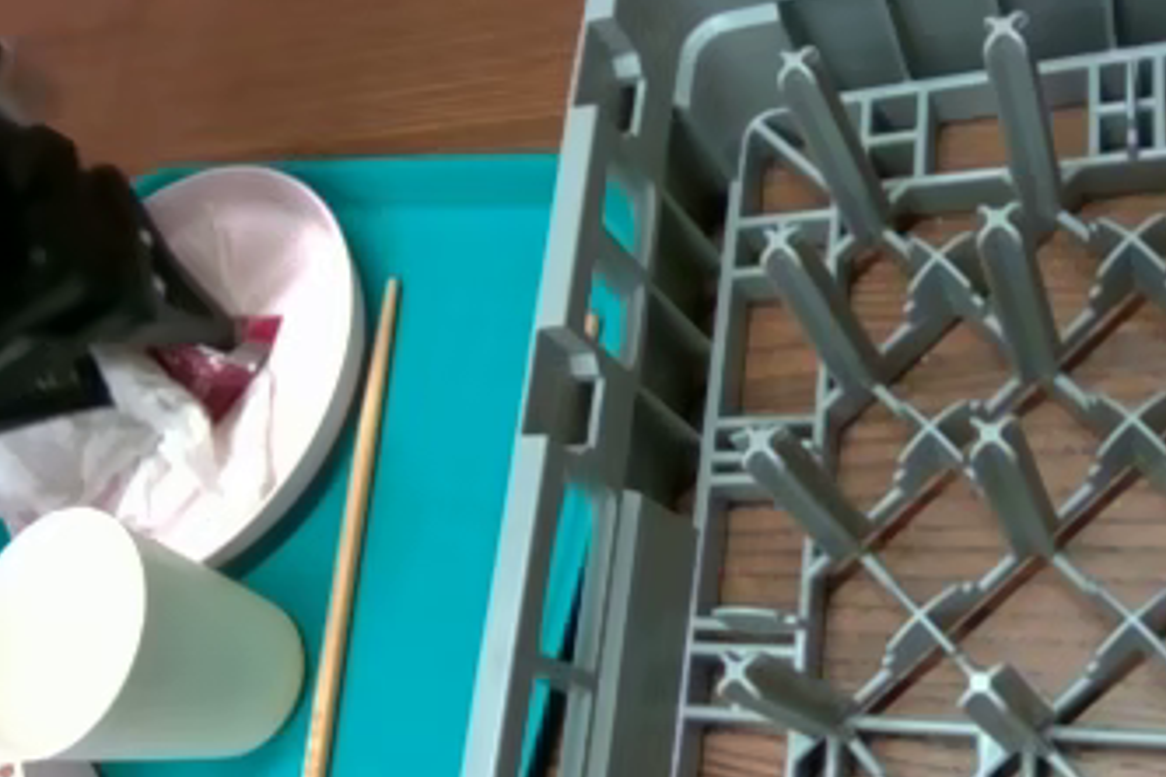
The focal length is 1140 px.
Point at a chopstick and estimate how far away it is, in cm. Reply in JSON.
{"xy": [386, 327], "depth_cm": 43.9}
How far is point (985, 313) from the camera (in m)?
0.331
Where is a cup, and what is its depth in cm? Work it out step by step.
Pixel: (131, 663)
Edges: (131, 533), (131, 757)
Span in the image = 757 − 533 = 224 px
Actual span ≈ 6.8 cm
Distance from the camera = focal length × actual span / span in the image = 1140 × 6.8 / 224 = 34.6 cm
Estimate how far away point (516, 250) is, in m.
0.435
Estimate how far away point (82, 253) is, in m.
0.362
